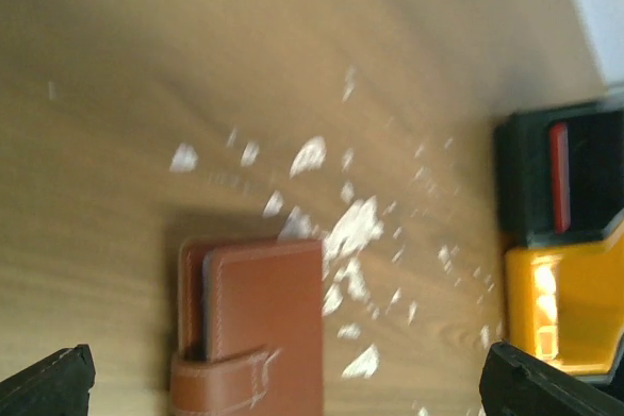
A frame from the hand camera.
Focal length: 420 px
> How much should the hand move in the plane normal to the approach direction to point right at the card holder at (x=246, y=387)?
The alignment correction needed for the card holder at (x=246, y=387) in the end effector's frame is 1.4 centimeters left and 5.7 centimeters down.
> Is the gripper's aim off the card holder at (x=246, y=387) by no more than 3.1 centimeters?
No.
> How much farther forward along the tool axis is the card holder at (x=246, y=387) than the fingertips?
The remaining forward travel before the fingers are even with the card holder at (x=246, y=387) is 4.7 centimeters.
